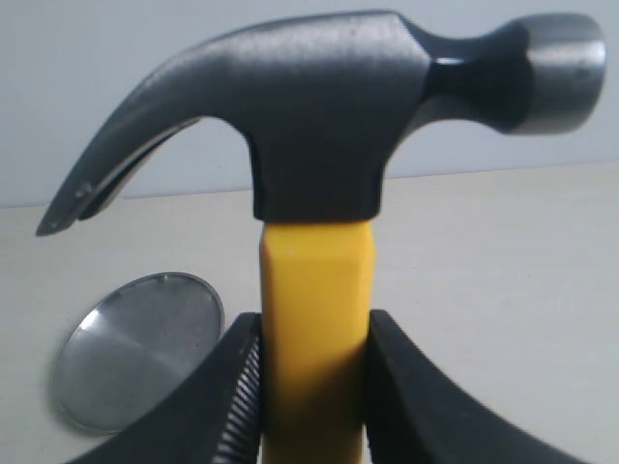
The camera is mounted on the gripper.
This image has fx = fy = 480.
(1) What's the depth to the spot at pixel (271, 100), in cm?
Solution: Approx. 8.6 cm
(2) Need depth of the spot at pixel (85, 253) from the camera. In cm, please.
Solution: Approx. 75.2 cm
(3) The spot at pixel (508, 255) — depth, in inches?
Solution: Approx. 21.4 in
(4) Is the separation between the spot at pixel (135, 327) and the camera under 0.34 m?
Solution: No
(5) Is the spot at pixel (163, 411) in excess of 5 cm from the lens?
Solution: Yes
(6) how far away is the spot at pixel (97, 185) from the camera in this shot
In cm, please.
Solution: Approx. 9.8 cm
